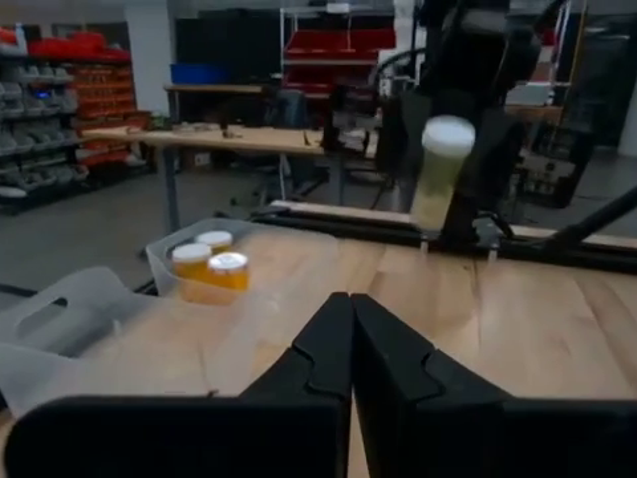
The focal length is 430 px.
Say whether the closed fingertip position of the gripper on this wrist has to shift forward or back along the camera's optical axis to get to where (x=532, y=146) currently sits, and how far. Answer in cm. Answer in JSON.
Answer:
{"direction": "forward", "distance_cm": 18.5}

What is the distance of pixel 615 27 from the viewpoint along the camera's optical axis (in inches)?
171.53

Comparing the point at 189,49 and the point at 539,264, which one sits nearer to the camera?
the point at 539,264

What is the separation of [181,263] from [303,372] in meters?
0.458

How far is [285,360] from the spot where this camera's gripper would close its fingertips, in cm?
4.2

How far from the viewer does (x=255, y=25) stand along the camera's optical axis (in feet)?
14.286

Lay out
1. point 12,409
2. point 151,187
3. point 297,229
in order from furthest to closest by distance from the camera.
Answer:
1. point 151,187
2. point 297,229
3. point 12,409

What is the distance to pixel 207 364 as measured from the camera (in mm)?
420

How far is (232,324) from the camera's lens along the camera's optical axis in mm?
480

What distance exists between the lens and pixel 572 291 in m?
0.592

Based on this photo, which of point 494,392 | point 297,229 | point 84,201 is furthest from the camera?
point 84,201

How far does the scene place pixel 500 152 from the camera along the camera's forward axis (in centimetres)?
27.5

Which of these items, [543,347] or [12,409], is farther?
[543,347]

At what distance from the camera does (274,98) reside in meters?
3.245

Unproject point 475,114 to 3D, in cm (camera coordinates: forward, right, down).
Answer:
(29.8, 10.9, -8.6)

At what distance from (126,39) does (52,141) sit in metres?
1.620

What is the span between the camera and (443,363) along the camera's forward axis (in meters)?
0.069

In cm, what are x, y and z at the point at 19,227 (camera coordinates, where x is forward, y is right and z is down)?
(320.3, -226.1, -8.5)

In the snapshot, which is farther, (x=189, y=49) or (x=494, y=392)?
(x=189, y=49)

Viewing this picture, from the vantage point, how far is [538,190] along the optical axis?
0.306m

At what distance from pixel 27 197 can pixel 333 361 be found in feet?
13.980

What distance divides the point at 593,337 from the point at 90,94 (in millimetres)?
4688

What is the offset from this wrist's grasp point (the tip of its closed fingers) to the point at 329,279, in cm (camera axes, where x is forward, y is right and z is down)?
(50.0, 0.6, 3.7)

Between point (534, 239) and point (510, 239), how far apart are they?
43 mm

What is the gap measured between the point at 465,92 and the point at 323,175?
3.224 m

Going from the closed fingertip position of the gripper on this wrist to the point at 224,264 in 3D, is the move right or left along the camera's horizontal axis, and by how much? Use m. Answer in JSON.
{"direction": "left", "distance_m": 0.113}

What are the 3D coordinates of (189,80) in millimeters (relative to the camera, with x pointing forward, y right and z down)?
(4342, -1311, -1606)
